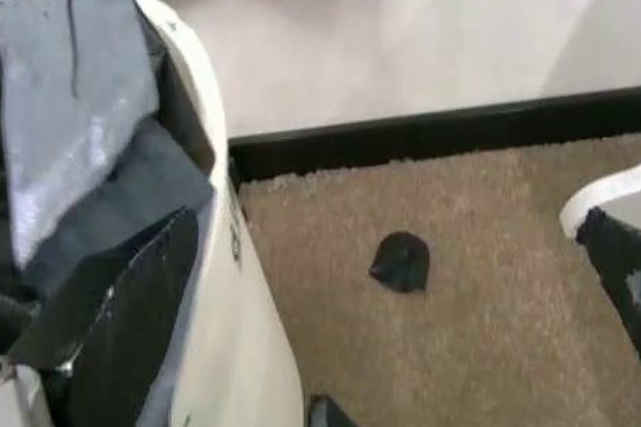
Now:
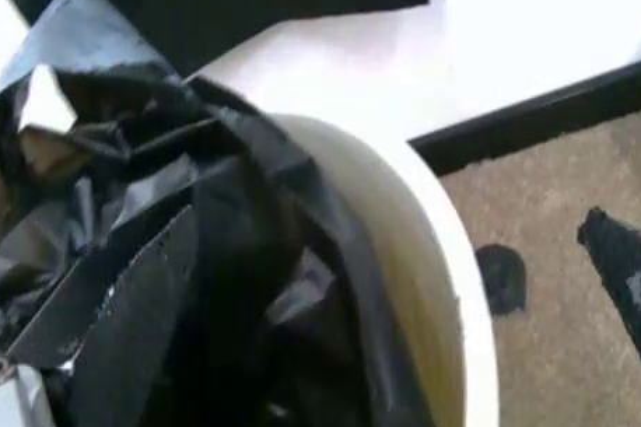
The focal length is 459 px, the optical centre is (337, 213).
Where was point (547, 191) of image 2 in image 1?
[458, 196]
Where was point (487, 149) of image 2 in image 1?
[410, 150]
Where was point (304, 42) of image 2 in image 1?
[250, 2]
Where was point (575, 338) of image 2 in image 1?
[464, 322]
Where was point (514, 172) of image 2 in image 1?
[431, 175]
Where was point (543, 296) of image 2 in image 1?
[442, 282]
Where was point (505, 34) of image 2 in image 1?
[432, 41]
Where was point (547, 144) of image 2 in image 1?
[463, 157]
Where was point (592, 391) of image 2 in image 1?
[472, 368]
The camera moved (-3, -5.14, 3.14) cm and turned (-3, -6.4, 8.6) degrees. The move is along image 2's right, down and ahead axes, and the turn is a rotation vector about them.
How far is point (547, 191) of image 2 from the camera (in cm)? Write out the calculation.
Match in image 1: (458, 196)
Lens distortion: small
Without the rotation = (458, 196) rotated by (3, 6.4, -8.6) degrees = (509, 148)
Shift in y = 148 - 191 = -43 px
Pixels from centre = 148 - 213 = -65 px
Depth = (focal length * move down - pixels from centre * move ahead) / shift = (459 * (-5.14) - (-65) * 3.14) / (-43) = (-2359.26 - (-204.1)) / (-43) = -2155.16 / (-43) = 50.1 cm
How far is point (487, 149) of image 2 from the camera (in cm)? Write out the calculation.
Match in image 1: (410, 150)
Lens distortion: small, but non-square pixels can throw off triangulation
Estimated depth ~ 52.1 cm
